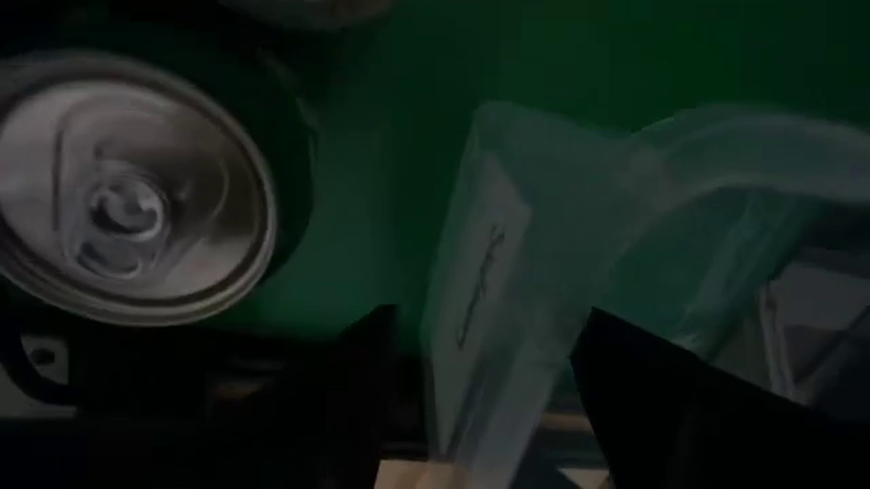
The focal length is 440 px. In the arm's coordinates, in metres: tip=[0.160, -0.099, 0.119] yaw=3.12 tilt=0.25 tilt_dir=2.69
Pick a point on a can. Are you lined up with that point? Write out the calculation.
Can: pixel (152, 223)
Going straight down, the gripper lands at: (400, 177)
Error right in the image: about -0.067 m
Error up in the image: about 0.033 m (measured in the arm's xy plane; from this camera angle, the point appears below the landing spot)
Image right, in the arm's axes = (cos(yaw), sin(yaw)) = (cos(3.12), sin(3.12)) = (-1.000, 0.022)
Image up, in the arm's axes = (-sin(yaw), cos(yaw)) = (-0.022, -1.000)
Move = error right * image right + error up * image up = -0.067 * (-1.000, 0.022) + 0.033 * (-0.022, -1.000) = (0.066, -0.034) m
New position = tip + move = (0.160, -0.099) + (0.066, -0.034) = (0.226, -0.133) m
Distance to move = sqrt(0.066^2 + (-0.034)^2) = 0.074 m
Lined up (within 0.02 m)? 0.074 >= 0.02, so no
